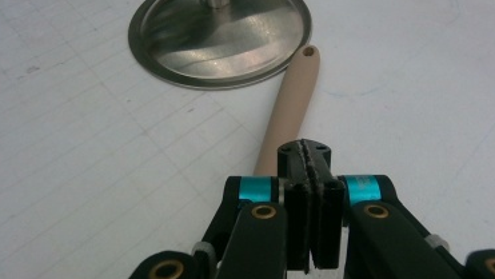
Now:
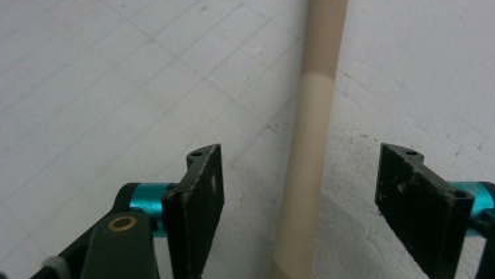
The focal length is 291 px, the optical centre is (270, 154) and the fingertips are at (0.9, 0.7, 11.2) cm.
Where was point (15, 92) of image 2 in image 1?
[30, 167]
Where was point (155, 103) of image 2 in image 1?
[136, 189]
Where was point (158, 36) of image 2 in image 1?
[150, 130]
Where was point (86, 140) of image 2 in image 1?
[75, 215]
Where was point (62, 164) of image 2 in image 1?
[52, 235]
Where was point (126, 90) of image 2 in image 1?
[116, 174]
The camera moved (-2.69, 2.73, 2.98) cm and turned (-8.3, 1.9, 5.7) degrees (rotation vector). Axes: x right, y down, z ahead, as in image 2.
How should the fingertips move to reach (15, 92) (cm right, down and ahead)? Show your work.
Match in image 1: (30, 167)
Lens distortion: small
Corrected for the turn = (30, 167) rotated by (8.3, -1.9, -5.7) degrees = (14, 150)
Parallax in y = 150 - 92 = 58 px
Pixels from centre = 150 - 154 = -4 px
Depth = (focal length × move down - pixels from centre × move ahead) / parallax = (291 × 2.73 - (-4) × 2.98) / 58 = (794.43 - (-11.92)) / 58 = 806.35 / 58 = 13.9 cm
Right of the camera = (x - centre x) × depth / focal length = (15 - 270) × 13.9 / 291 = -12.2 cm
Down from the camera = (y - centre y) × depth / focal length = (92 - 154) × 13.9 / 291 = -3.0 cm
Offset = (right, down, depth) - fingertips = (-12.2, -3.0, 13.9) - (0.9, 0.7, 11.2) = (-13.1, -3.7, 2.7) cm
Is that point where the fingertips would close? no
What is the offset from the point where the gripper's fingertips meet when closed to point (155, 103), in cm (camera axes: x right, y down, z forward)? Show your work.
Match in image 1: (136, 189)
Lens distortion: small
Corrected for the turn = (136, 189) rotated by (8.3, -1.9, -5.7) degrees = (128, 161)
Parallax in y = 161 - 103 = 58 px
Pixels from centre = 161 - 154 = 7 px
Depth = (focal length × move down - pixels from centre × move ahead) / parallax = (291 × 2.73 - 7 × 2.98) / 58 = (794.43 - 20.86) / 58 = 773.57 / 58 = 13.3 cm
Right of the camera = (x - centre x) × depth / focal length = (155 - 270) × 13.3 / 291 = -5.3 cm
Down from the camera = (y - centre y) × depth / focal length = (103 - 154) × 13.3 / 291 = -2.3 cm
Offset = (right, down, depth) - fingertips = (-5.3, -2.3, 13.3) - (0.9, 0.7, 11.2) = (-6.2, -3.0, 2.1) cm
Is that point where the fingertips would close? no
